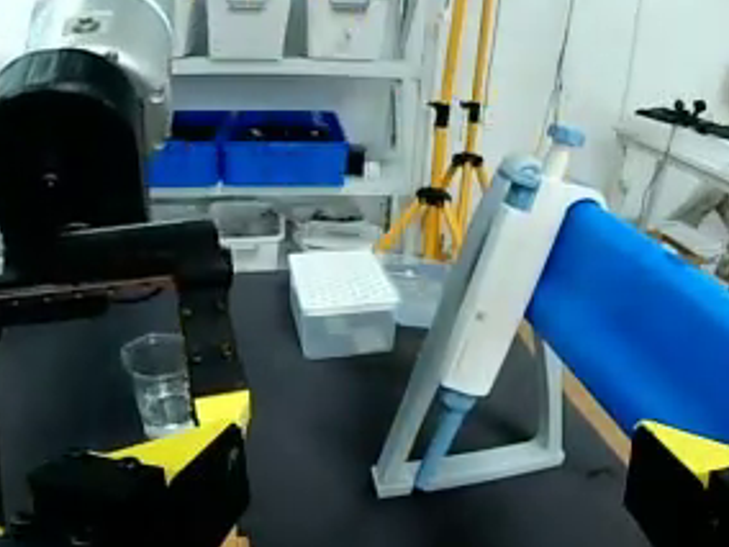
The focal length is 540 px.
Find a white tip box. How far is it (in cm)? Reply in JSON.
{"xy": [347, 301], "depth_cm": 55.3}
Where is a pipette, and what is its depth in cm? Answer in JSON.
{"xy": [499, 286], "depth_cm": 26.1}
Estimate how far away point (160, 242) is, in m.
0.20
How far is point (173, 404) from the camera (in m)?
0.39
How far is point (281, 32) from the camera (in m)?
1.54
